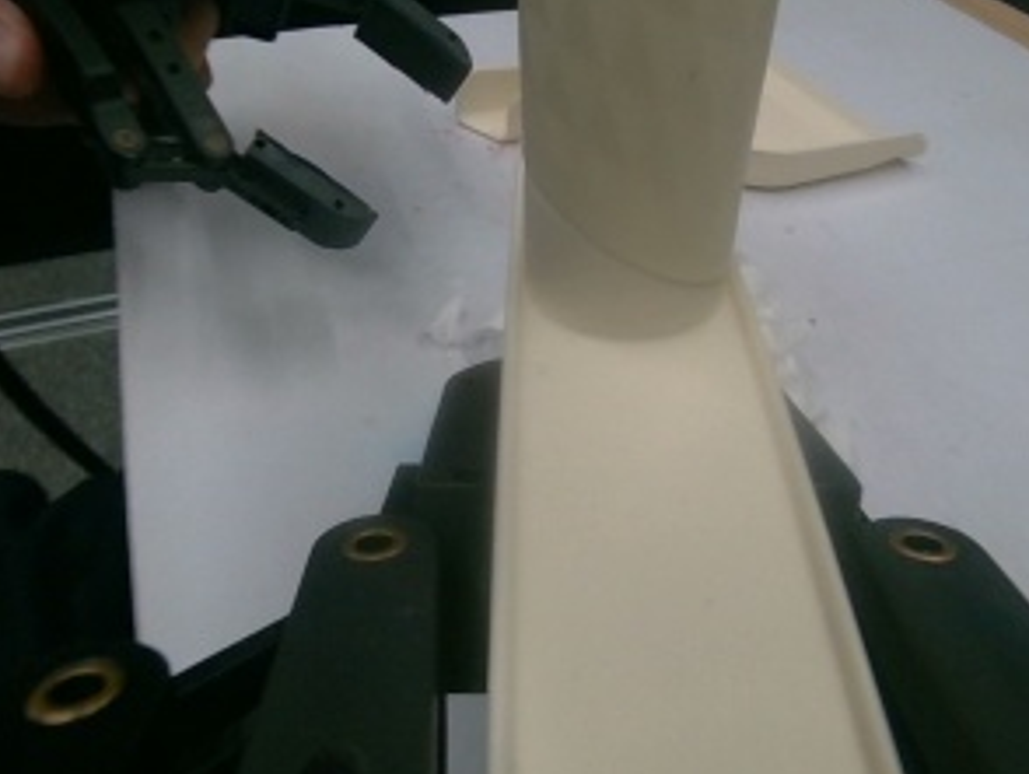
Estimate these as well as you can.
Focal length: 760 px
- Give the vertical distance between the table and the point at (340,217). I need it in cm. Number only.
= 4.2
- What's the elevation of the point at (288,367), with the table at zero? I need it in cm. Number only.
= 0.0
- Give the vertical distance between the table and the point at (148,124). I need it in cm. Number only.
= 6.5
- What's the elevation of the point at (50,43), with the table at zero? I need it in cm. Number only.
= 8.2
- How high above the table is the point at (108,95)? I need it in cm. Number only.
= 7.3
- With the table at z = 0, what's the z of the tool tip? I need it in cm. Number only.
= 8.5
